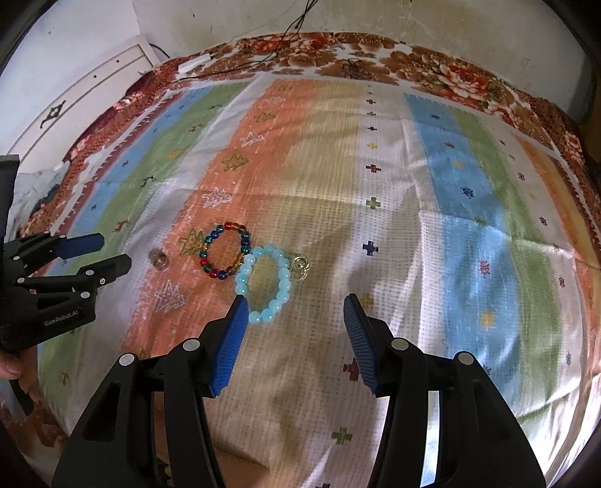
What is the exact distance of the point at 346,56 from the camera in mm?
529

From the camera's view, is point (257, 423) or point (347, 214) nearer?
point (257, 423)

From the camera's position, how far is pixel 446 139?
1.044 ft

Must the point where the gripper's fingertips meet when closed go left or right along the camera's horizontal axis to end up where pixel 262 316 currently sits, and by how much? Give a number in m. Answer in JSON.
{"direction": "left", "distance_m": 0.034}

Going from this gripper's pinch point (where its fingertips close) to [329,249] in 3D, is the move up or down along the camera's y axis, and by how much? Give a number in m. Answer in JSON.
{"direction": "up", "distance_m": 0.033}

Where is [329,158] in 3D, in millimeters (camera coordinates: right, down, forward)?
(40, -116, 292)

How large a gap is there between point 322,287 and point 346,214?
0.09m

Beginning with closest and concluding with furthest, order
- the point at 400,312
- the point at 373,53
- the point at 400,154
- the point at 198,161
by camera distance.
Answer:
the point at 400,312 < the point at 400,154 < the point at 198,161 < the point at 373,53

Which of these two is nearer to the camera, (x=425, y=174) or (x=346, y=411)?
(x=346, y=411)

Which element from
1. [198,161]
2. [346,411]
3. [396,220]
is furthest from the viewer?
[198,161]

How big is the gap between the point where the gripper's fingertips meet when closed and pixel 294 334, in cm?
6.7

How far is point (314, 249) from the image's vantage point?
0.23 m

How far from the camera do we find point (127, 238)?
0.25 metres

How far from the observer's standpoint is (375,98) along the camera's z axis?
0.40m

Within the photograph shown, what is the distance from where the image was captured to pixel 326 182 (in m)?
0.27

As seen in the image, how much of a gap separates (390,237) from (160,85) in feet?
3.05

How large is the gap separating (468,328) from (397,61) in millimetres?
749

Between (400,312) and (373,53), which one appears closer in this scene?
(400,312)

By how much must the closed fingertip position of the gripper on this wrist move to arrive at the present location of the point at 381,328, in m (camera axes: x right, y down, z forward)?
(0.031, -0.004, -0.045)

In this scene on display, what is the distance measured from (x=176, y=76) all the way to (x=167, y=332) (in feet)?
3.04

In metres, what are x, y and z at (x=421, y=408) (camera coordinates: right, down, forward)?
(0.033, 0.043, 0.044)

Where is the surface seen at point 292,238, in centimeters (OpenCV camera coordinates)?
(-0.7, -0.7, 23.4)

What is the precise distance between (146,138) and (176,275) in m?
0.38

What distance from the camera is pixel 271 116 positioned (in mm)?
370

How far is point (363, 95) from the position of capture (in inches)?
15.83

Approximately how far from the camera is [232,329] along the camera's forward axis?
0.09 metres

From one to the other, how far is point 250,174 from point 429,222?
23.0 centimetres
